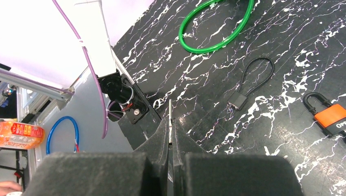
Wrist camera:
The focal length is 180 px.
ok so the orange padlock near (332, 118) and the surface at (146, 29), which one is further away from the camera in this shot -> the surface at (146, 29)
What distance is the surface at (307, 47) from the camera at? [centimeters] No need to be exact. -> 37 centimeters
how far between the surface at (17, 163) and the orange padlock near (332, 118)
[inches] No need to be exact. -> 120 inches
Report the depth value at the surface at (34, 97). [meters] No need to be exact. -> 0.86 meters
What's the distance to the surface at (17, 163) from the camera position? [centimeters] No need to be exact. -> 221 centimeters
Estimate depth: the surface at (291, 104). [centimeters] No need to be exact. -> 35 centimeters
